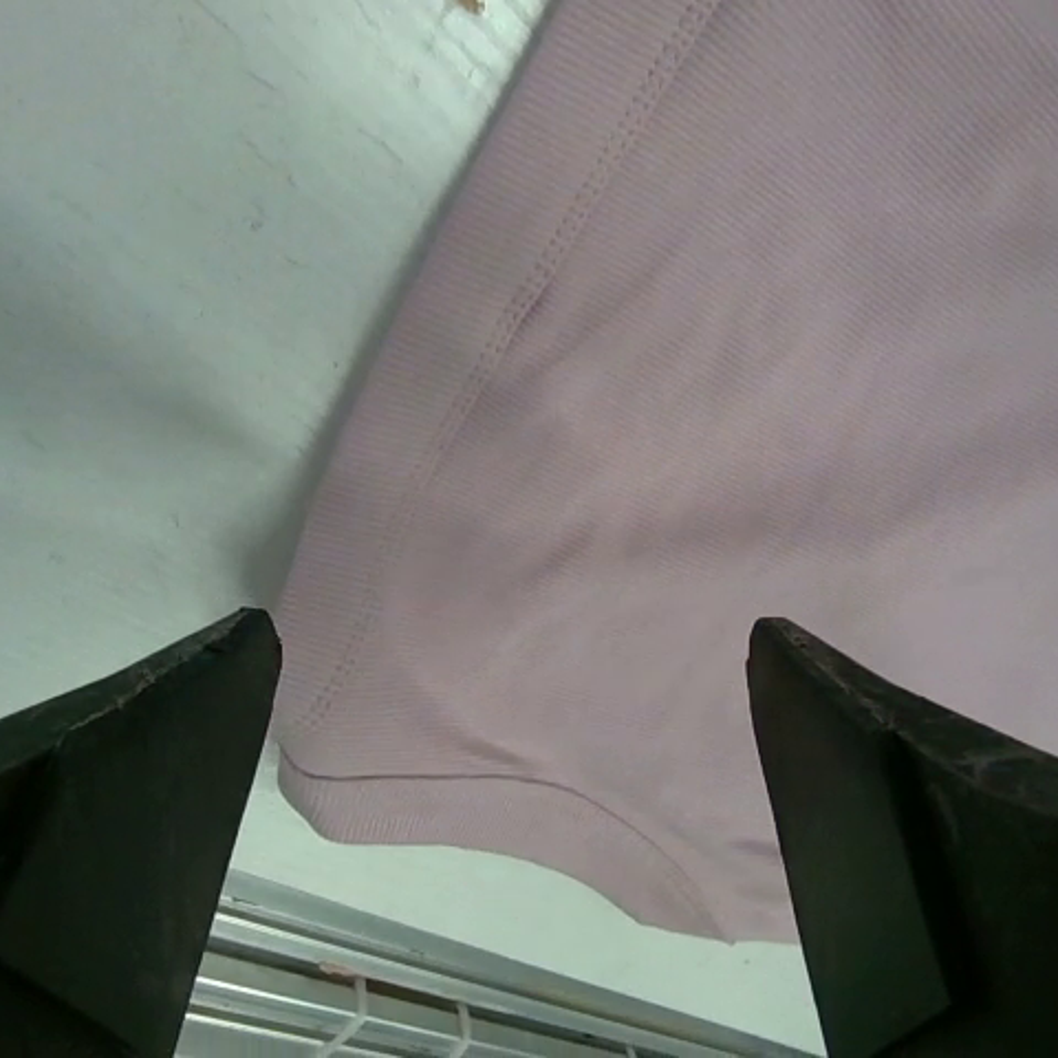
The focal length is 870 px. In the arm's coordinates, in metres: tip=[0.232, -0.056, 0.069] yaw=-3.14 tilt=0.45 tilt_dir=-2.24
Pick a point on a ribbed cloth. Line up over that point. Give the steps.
Ribbed cloth: pixel (836, 318)
Where the gripper would land: (444, 485)
Gap right in the image ≈ 0.092 m
Gap up in the image ≈ 0.032 m
Image right, in the arm's axes = (cos(yaw), sin(yaw)) = (cos(-3.14), sin(-3.14)) = (-1.000, -0.002)
Image up, in the arm's axes = (-sin(yaw), cos(yaw)) = (0.002, -1.000)
Move = gap right × image right + gap up × image up = 0.092 × (-1.000, -0.002) + 0.032 × (0.002, -1.000) = (-0.092, -0.032) m
New position = tip + move = (0.232, -0.056) + (-0.092, -0.032) = (0.140, -0.088) m
Distance to move = √((-0.092)² + (-0.032)²) = 0.097 m
Lined up before the move (within 0.02 m)? 0.097 ≥ 0.02, so no
